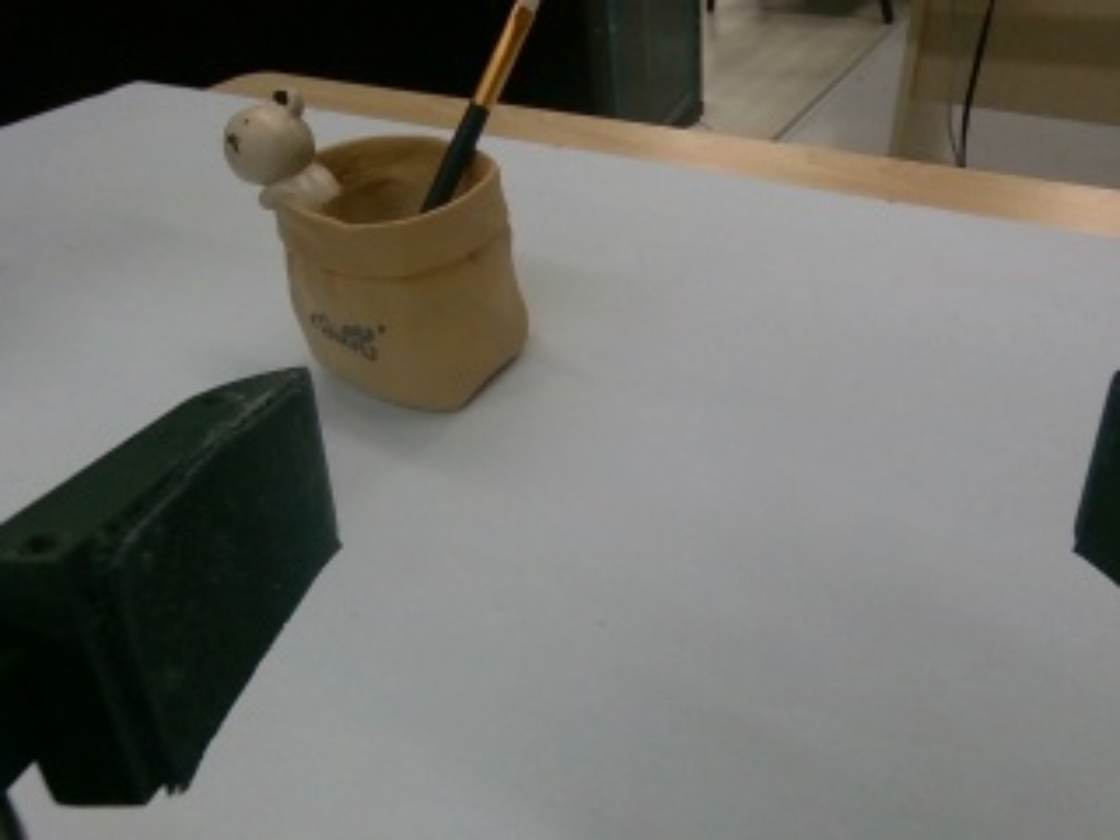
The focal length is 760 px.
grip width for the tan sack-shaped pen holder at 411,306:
3 in
